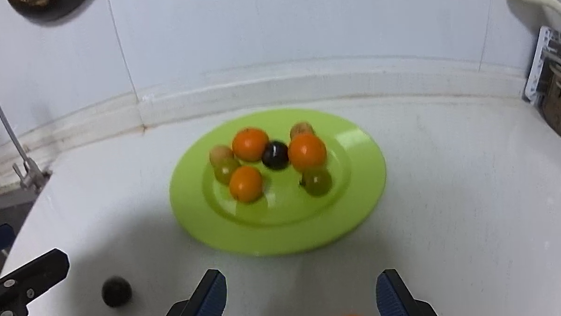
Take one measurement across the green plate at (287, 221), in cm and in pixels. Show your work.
True span ≈ 21.2 cm
Opposite edges: (170, 195), (385, 168)
Span in pixels = √((385 - 170)² + (195 - 168)²) = 217 px
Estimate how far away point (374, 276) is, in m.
0.21
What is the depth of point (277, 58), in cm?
37.9
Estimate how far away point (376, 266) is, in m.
0.22
